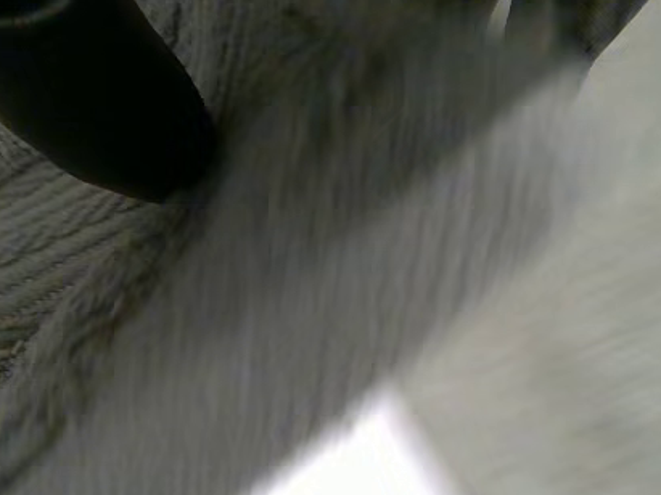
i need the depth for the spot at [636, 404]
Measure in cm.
54.0 centimetres

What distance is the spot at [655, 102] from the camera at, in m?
0.528 metres

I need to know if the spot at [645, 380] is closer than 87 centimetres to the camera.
yes

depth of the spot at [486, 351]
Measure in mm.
594 millimetres

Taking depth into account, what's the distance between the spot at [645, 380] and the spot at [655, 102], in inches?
8.7 inches

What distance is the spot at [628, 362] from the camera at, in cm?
54.1 centimetres

